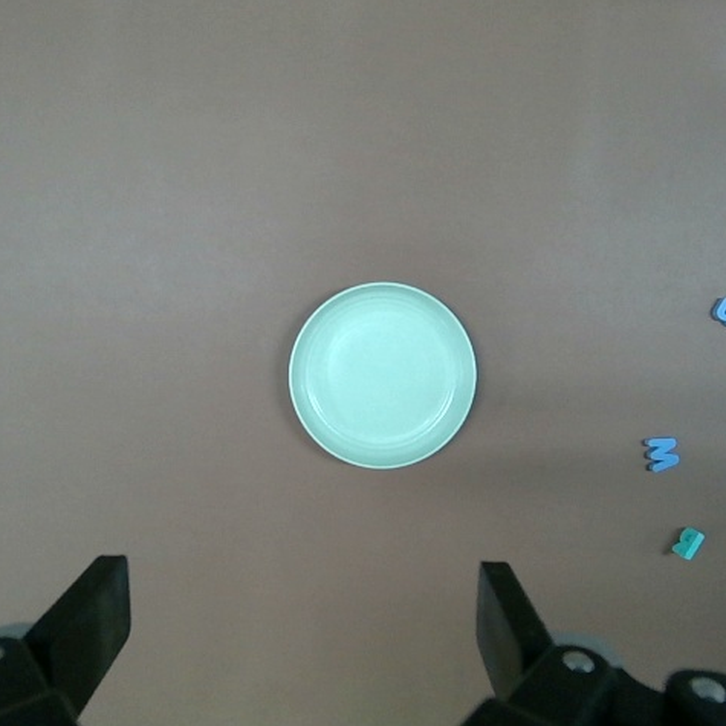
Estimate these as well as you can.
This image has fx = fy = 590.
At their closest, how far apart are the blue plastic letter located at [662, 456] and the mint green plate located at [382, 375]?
20.9 cm
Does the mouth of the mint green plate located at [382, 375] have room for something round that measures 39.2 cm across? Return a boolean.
False
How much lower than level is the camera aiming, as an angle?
85 degrees
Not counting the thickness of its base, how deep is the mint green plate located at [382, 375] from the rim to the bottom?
2.1 cm
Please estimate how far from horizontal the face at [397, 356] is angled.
0 degrees
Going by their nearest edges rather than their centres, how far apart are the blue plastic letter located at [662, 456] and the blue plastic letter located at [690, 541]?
7.3 cm
